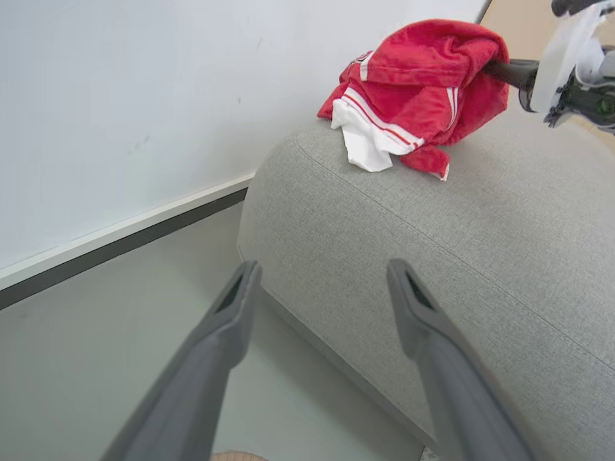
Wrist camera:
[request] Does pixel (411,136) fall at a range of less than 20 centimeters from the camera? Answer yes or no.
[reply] no
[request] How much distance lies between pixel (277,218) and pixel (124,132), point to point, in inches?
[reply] 10.6 inches
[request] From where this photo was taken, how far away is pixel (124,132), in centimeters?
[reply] 46.8 centimeters
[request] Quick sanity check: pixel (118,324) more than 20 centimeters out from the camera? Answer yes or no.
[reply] yes
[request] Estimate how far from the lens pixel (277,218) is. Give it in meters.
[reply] 0.416 meters
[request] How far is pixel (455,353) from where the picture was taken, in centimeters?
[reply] 6.7 centimeters
